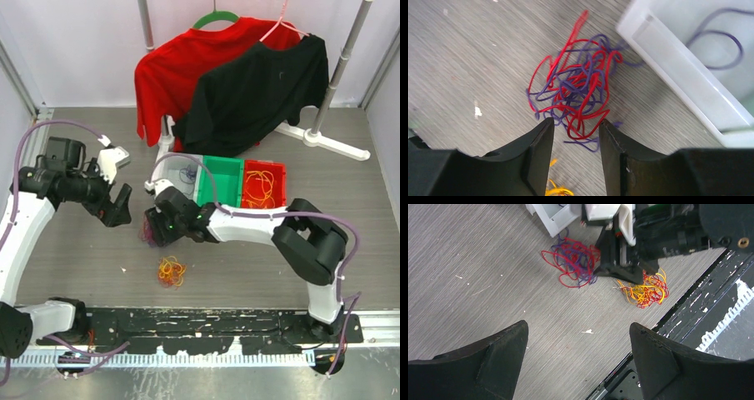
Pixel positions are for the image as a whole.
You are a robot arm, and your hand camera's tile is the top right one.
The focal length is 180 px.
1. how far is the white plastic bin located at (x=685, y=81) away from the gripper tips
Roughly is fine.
Approximately 0.09 m.
